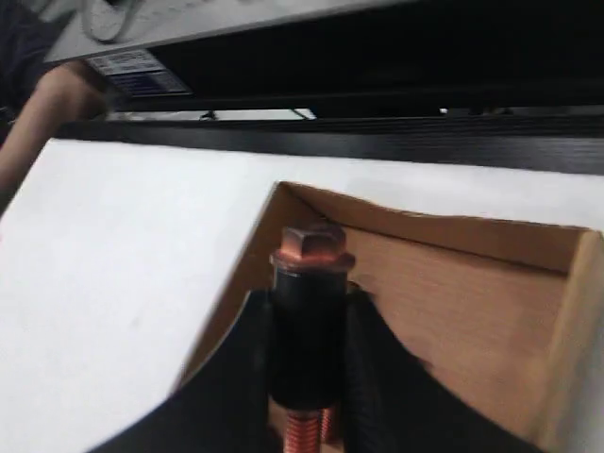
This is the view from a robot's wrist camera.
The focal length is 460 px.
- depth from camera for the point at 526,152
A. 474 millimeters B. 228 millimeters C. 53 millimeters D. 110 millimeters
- B. 228 millimeters
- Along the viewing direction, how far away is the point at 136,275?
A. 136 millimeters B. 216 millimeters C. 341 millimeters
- C. 341 millimeters
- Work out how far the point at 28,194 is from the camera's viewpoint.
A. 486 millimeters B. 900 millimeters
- A. 486 millimeters
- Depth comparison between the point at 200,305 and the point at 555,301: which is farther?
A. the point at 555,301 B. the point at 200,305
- B. the point at 200,305
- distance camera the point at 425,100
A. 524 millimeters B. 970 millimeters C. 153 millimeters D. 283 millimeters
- D. 283 millimeters
